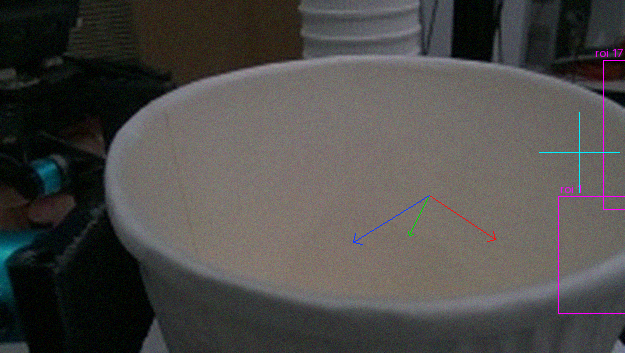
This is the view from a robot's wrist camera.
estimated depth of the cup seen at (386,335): 2.0 in
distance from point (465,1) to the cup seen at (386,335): 60.6 in
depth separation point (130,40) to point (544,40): 22.0 in
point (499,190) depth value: 4.1 in
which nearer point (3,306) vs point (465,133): point (3,306)
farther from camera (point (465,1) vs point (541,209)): point (465,1)
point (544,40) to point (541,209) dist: 124.0 in
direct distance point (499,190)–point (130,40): 97.6 in
